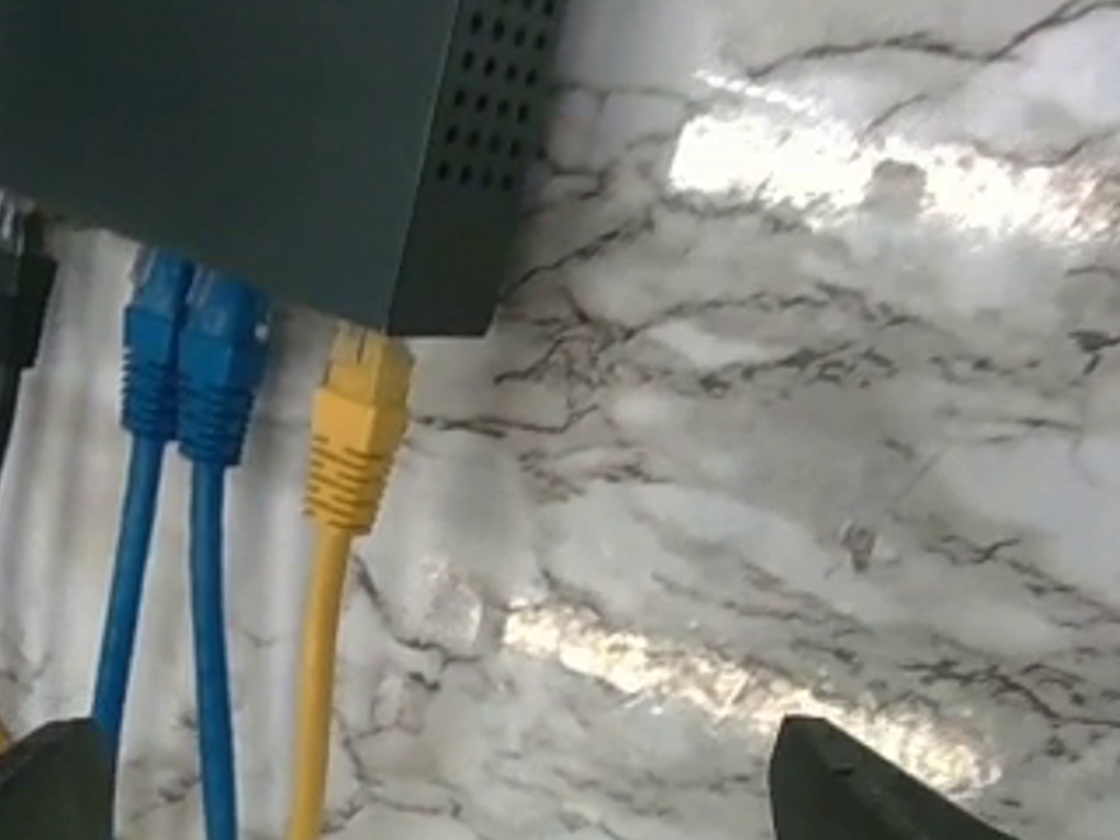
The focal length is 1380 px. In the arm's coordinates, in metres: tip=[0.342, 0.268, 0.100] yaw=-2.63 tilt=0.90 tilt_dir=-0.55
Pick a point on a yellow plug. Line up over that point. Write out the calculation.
Yellow plug: pixel (358, 425)
Spot straight below the gripper: (723, 640)
Offset right in the picture ≈ -0.046 m
Offset up in the picture ≈ 0.034 m
Picture right, in the arm's axes = (cos(yaw), sin(yaw)) = (cos(-2.63), sin(-2.63)) = (-0.872, -0.490)
Picture up, in the arm's axes = (-sin(yaw), cos(yaw)) = (0.490, -0.872)
Move = offset right × picture right + offset up × picture up = -0.046 × (-0.872, -0.490) + 0.034 × (0.490, -0.872) = (0.057, -0.007) m
New position = tip + move = (0.342, 0.268) + (0.057, -0.007) = (0.399, 0.261) m
Length of the move = √(0.057² + (-0.007)²) = 0.057 m
Lined up already (within 0.02 m)? 0.057 ≥ 0.02, so no
